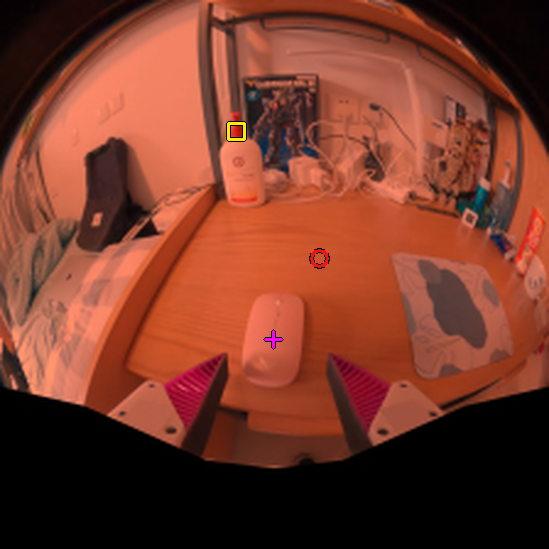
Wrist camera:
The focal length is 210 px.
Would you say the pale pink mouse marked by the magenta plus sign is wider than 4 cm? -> Yes.
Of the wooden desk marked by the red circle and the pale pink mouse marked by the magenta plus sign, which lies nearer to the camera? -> The pale pink mouse.
